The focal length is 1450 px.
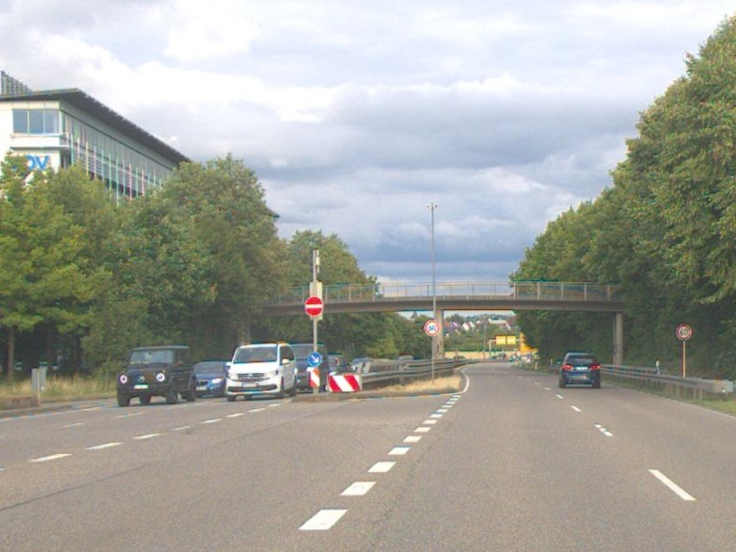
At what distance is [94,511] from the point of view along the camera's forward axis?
47.3ft

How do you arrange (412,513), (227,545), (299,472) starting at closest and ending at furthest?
(227,545) < (412,513) < (299,472)

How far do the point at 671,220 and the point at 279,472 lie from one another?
108ft

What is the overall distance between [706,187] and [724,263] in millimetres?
2609

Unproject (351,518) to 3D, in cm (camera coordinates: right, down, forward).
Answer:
(-15, 213, 1346)

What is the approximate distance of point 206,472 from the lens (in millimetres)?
18649

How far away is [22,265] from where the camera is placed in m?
82.9

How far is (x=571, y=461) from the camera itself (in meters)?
20.1

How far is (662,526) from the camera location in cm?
1263

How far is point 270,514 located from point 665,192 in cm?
3806

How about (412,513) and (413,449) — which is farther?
(413,449)

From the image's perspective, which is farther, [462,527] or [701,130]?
[701,130]

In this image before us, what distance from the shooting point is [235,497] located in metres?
15.7

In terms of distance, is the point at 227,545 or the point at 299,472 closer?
the point at 227,545

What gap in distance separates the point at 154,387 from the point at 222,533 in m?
38.7

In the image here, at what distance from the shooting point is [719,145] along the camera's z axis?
160 feet

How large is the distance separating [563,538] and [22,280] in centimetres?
7147

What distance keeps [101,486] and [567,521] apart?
6356mm

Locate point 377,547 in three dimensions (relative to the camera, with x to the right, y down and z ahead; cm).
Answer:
(7, 205, 1150)

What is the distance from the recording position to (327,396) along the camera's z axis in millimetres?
44670

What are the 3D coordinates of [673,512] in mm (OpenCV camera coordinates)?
(2969, 2196, 13857)

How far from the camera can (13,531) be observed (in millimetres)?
12845

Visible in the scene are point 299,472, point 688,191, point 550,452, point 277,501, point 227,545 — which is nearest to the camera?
point 227,545
